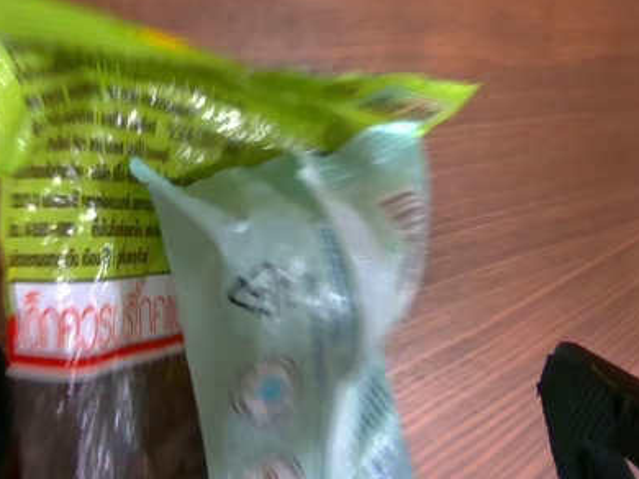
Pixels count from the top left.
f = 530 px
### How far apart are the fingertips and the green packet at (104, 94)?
58mm.

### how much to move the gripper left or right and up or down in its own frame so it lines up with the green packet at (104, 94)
Left by 31mm, up by 45mm.

